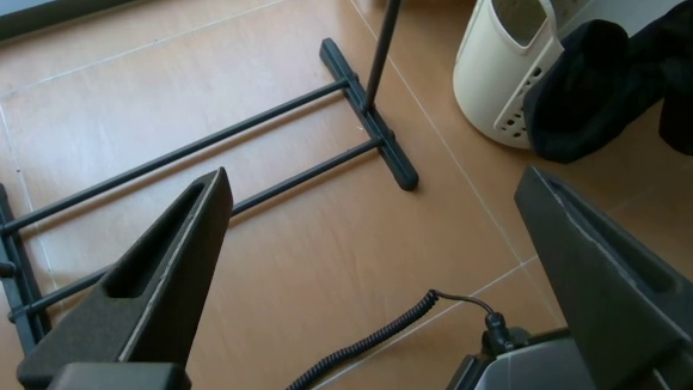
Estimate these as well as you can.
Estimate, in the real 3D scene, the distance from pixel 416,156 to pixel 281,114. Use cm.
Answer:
~34.9 cm
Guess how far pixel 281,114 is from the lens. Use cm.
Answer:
~96.7 cm
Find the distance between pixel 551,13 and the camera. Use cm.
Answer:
~58.6 cm
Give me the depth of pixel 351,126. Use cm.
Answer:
~97.4 cm
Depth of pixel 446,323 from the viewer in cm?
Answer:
~82.4 cm
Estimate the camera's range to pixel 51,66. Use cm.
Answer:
~99.2 cm
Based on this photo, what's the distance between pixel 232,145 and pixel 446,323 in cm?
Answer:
~63.7 cm
